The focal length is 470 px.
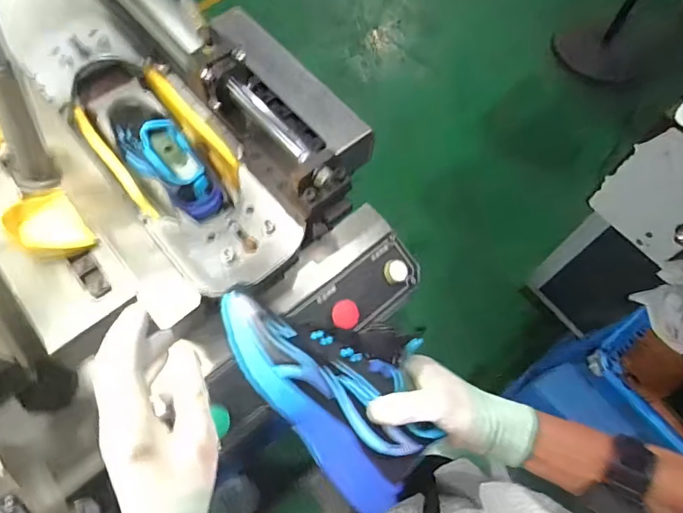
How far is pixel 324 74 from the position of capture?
2318 millimetres

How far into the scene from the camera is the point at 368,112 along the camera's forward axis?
1.766 metres

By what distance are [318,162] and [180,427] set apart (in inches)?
14.73

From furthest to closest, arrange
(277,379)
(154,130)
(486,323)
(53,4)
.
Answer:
(486,323)
(53,4)
(154,130)
(277,379)

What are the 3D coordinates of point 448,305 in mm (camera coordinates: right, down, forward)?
(361, 165, 1600)

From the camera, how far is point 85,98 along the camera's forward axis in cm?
76.4

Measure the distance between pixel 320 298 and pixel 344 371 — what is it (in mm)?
307

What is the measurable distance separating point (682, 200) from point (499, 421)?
0.458m

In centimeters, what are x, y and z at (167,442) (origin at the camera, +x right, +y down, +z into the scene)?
(-11.8, 12.6, 31.8)

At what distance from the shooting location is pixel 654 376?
102.7cm

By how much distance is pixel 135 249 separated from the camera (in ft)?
2.013

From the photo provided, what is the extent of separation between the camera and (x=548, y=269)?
147.4 cm

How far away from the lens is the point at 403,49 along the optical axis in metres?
2.157

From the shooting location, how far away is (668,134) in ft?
2.020

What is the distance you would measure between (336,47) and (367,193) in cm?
99.3

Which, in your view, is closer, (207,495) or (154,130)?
(207,495)

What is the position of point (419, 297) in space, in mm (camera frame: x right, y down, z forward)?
(275, 142, 1660)

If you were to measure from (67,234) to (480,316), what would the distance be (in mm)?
1198

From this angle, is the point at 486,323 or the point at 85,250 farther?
the point at 486,323

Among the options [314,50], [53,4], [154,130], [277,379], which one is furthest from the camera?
[314,50]

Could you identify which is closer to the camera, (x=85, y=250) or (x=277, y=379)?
(x=277, y=379)

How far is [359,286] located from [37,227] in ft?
1.659

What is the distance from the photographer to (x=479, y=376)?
1.595 metres
